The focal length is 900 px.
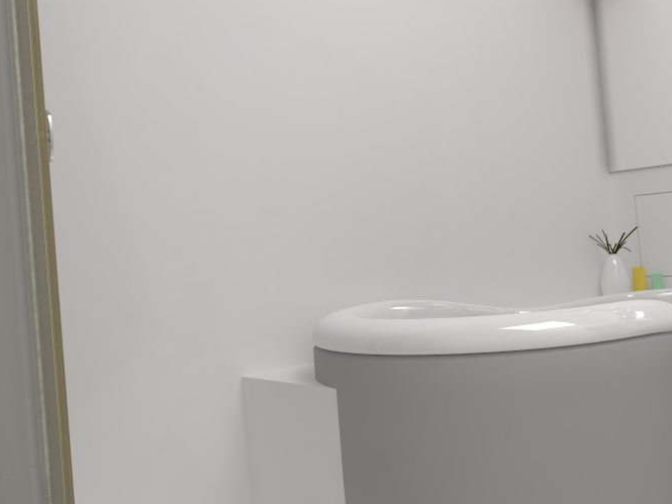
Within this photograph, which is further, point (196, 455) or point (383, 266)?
point (383, 266)

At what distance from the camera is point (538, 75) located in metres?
3.45

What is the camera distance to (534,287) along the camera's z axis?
3.38m

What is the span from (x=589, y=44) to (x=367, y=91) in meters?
1.24

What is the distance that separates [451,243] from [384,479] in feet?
3.92

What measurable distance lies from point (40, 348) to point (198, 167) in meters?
0.76

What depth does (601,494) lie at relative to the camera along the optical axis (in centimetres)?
198

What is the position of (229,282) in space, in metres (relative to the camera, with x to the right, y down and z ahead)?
(-0.30, 0.09, 2.58)

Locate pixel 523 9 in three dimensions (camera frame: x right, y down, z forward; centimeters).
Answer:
(73, -94, 341)

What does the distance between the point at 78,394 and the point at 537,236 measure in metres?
1.84

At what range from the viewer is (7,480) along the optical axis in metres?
2.13

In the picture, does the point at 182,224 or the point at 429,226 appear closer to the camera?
the point at 182,224

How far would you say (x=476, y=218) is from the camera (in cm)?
320

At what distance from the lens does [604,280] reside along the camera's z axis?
139 inches

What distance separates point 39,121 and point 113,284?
711 millimetres

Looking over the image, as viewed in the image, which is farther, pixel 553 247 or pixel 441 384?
pixel 553 247

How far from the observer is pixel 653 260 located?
3572 millimetres

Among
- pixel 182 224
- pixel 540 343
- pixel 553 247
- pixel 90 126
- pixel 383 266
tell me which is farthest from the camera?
pixel 553 247

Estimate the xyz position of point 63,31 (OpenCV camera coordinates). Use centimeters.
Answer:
(-70, -57, 231)

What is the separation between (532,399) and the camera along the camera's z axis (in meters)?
1.96

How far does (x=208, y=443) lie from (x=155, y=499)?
20 cm

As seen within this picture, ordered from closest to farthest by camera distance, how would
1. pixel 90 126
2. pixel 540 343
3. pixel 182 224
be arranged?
1. pixel 540 343
2. pixel 90 126
3. pixel 182 224

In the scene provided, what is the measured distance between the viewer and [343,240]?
284 centimetres
